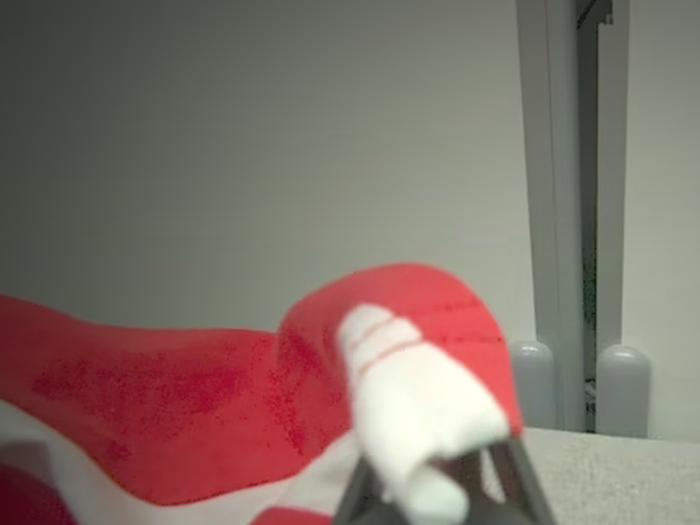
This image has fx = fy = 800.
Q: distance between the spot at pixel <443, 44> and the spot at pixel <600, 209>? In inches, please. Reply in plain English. Straight-line distance, the spot at pixel <443, 44> to the spot at pixel <600, 209>: 5.8 inches.
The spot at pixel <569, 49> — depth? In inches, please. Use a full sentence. From the lens, the spot at pixel <569, 49> is about 19.4 inches away.
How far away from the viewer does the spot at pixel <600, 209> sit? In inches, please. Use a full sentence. The depth of the spot at pixel <600, 209> is 20.5 inches.
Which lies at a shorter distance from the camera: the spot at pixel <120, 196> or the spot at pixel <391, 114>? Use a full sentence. Checking the spot at pixel <120, 196> against the spot at pixel <391, 114>, the one with less depth is the spot at pixel <391, 114>.
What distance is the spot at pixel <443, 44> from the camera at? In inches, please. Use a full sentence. The camera is separated from the spot at pixel <443, 44> by 20.3 inches.
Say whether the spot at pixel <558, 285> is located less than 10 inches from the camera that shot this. no
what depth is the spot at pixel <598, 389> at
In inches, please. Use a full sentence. Relative to the camera, the spot at pixel <598, 389> sits at a depth of 22.4 inches.
